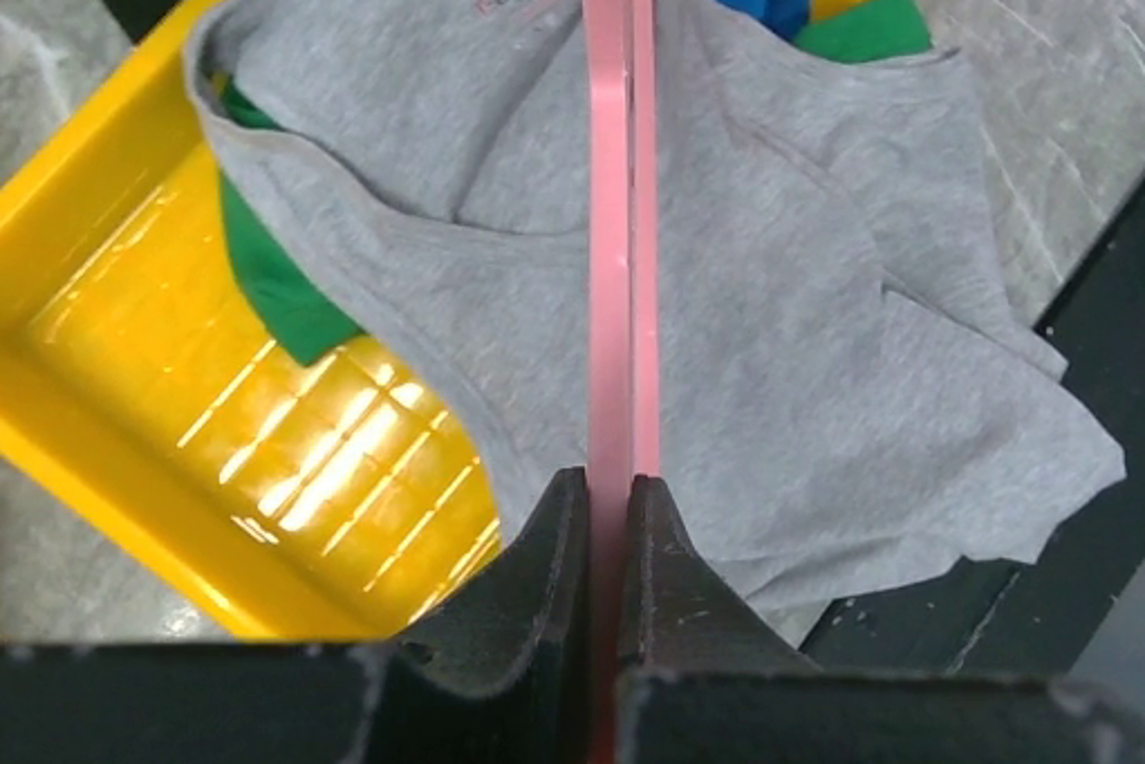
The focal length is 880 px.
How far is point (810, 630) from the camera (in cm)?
43.4
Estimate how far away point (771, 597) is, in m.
0.410
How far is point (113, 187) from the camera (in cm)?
36.0
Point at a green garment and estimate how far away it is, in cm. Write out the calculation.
Location: (886, 25)
Endpoints: (793, 40), (921, 18)
Size in the image = sqrt((921 - 793)^2 + (40 - 18)^2) = 130 px
Actual size: about 5.2 cm
Distance = focal length * actual size / size in the image = 880 * 5.2 / 130 = 35.2 cm
